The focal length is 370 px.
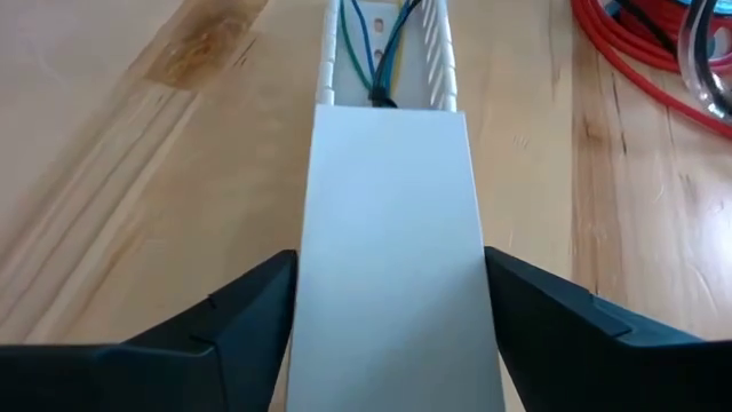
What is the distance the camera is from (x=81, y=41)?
7.62 inches

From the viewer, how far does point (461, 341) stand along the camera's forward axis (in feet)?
0.291

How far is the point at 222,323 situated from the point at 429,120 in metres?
0.089

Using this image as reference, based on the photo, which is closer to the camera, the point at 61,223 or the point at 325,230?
the point at 325,230

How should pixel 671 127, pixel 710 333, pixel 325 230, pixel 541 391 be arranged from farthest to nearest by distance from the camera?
pixel 671 127 → pixel 710 333 → pixel 325 230 → pixel 541 391

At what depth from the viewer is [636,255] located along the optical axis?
0.523 ft

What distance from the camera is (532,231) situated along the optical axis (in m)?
0.162

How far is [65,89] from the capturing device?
180 mm

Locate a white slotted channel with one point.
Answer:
(419,71)

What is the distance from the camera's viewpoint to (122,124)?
0.568 feet

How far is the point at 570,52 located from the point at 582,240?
11.9 centimetres

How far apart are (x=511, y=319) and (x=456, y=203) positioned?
0.116 feet

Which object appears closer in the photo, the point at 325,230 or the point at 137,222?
the point at 325,230

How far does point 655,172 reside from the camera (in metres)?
0.179

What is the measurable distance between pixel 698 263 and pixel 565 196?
0.061m

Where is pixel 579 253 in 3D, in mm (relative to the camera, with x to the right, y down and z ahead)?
(91, 20, 159)

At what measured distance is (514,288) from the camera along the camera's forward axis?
85mm

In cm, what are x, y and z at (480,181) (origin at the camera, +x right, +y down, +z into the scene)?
(5.3, -1.2, 17.1)
